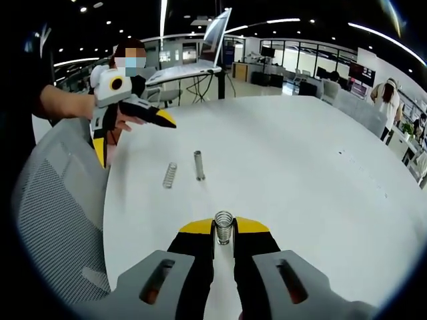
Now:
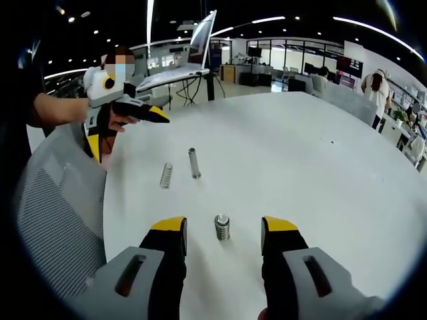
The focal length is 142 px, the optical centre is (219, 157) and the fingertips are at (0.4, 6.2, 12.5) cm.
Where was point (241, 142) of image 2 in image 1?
[248, 146]
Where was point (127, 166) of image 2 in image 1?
[130, 161]
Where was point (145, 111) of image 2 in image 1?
[152, 114]
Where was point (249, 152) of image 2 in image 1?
[255, 157]
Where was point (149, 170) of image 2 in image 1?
[152, 168]
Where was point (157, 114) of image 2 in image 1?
[164, 118]
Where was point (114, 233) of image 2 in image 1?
[114, 228]
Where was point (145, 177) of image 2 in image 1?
[148, 174]
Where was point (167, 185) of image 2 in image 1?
[170, 185]
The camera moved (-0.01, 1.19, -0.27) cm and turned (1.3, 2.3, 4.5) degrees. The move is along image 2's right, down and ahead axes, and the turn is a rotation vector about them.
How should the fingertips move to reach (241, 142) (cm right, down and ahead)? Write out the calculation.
Match in image 1: (248, 146)
Lens distortion: small
Corrected for the turn = (248, 146) rotated by (-1.3, -2.3, -4.5) degrees = (241, 147)
Disparity in y = 147 − 142 = 5 px, too small to triangulate
Depth ≈ 33.7 cm
Right of the camera ≈ 5.3 cm
Down from the camera ≈ -3.7 cm
From the fingertips = (right, down, depth) − fingertips = (5.3, -3.7, 33.7) − (0.4, 6.2, 12.5) = (4.9, -9.9, 21.2) cm
Is that point where the fingertips would close? no
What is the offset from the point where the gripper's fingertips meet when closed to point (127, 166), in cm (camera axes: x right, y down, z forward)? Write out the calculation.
Match in image 1: (130, 161)
Lens distortion: too large to triangulate
Depth ≈ 27.9 cm
Right of the camera ≈ -21.4 cm
Down from the camera ≈ 2.0 cm
From the fingertips = (right, down, depth) − fingertips = (-21.4, 2.0, 27.9) − (0.4, 6.2, 12.5) = (-21.8, -4.2, 15.4) cm
Is that point where the fingertips would close? no
